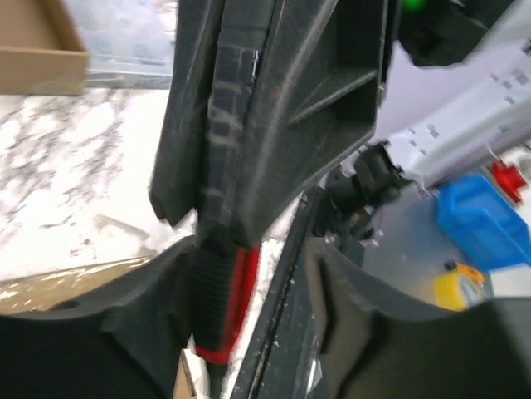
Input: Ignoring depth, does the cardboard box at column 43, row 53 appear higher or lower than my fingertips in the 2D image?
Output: higher
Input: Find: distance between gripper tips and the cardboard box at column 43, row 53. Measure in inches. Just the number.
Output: 12.4
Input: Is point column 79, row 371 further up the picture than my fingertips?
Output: no
